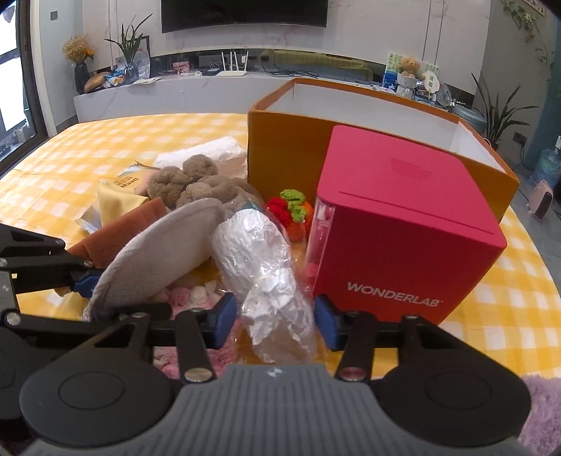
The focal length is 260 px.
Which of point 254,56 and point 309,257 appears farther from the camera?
point 254,56

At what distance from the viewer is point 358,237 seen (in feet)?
0.428

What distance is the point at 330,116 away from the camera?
0.392m

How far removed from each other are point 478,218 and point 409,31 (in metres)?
1.858

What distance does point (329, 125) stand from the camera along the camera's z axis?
8.29 inches

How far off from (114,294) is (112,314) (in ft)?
0.064

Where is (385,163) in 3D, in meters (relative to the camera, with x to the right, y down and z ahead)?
(0.070, -0.047, 0.156)

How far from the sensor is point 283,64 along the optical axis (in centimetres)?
156.6

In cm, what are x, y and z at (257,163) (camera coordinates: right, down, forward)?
(-2.1, -7.4, 26.0)

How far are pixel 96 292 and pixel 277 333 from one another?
0.097 m

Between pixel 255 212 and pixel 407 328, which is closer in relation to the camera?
pixel 407 328

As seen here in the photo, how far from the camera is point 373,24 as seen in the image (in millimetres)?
1209

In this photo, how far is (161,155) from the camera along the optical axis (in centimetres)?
32.6

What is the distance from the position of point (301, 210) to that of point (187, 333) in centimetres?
17.5

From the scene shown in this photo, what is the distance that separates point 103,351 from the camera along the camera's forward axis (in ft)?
0.184

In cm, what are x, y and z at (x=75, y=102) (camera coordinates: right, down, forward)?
(-189.8, -125.0, 167.4)

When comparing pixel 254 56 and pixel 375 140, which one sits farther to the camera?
pixel 254 56

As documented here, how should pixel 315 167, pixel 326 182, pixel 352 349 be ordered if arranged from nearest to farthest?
pixel 352 349
pixel 326 182
pixel 315 167

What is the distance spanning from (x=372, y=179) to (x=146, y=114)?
209.9cm

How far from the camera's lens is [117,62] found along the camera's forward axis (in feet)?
5.259

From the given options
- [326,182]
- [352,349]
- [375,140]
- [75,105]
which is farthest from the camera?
[75,105]

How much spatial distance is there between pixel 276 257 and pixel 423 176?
0.108 meters

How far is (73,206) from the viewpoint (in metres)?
0.291
